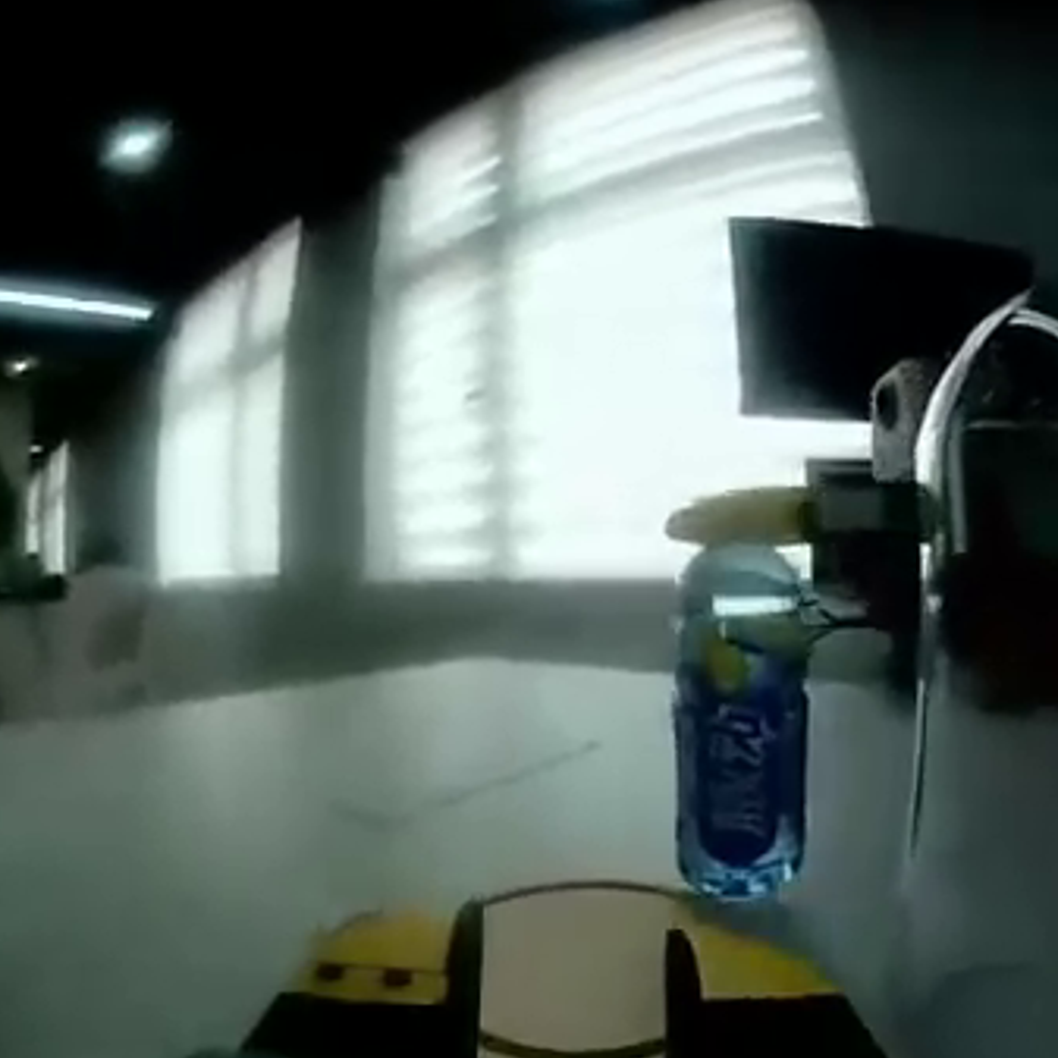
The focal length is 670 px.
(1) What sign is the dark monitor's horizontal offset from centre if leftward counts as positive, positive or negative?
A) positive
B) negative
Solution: B
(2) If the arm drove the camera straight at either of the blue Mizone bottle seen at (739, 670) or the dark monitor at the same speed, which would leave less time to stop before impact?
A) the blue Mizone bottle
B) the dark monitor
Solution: A
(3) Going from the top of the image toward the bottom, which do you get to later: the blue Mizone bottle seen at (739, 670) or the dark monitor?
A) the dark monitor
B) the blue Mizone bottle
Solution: B
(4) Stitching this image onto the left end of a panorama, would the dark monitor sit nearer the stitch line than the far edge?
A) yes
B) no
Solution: A
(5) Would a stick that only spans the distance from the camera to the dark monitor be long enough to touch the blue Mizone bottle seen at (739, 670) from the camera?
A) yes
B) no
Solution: A
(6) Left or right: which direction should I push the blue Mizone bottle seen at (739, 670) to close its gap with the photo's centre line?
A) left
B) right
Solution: A
